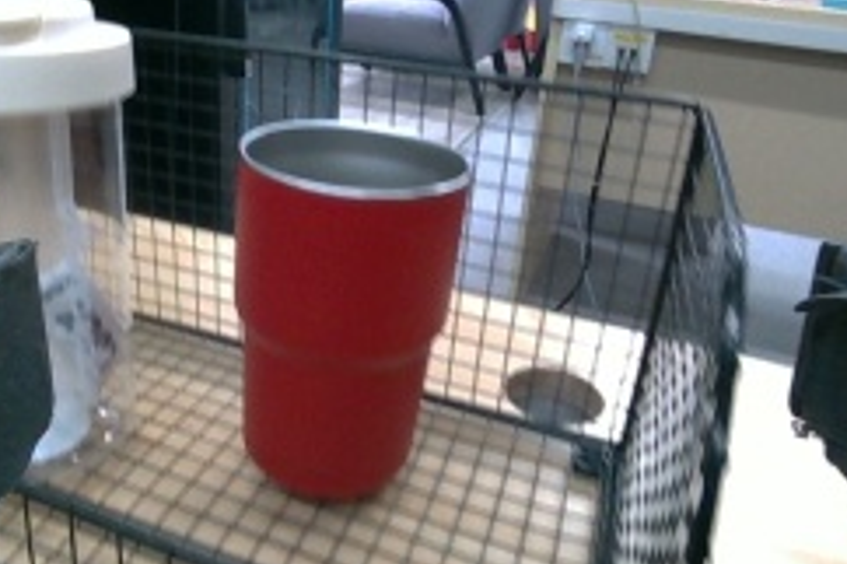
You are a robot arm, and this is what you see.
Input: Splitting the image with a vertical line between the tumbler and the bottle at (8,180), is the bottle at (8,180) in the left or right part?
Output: Left.
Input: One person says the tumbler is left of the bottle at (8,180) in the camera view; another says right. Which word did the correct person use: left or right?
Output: Right.
